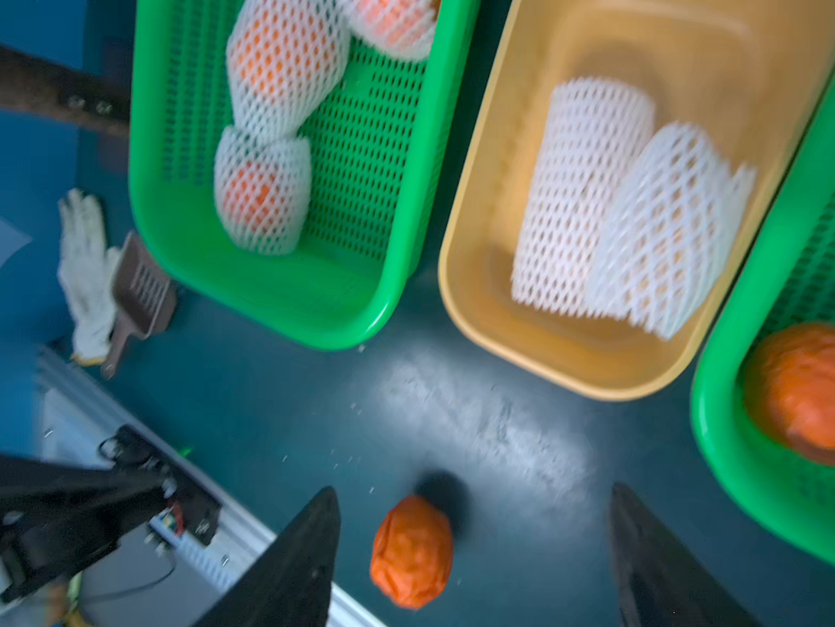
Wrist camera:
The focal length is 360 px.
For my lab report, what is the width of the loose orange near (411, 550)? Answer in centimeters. 6.6
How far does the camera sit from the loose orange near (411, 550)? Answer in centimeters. 29.7
